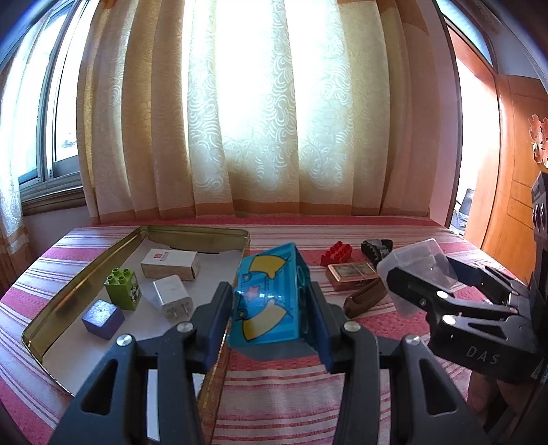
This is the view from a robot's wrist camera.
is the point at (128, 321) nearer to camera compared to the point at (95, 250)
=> yes
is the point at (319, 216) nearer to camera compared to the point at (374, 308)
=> no
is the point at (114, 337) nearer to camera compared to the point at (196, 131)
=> yes
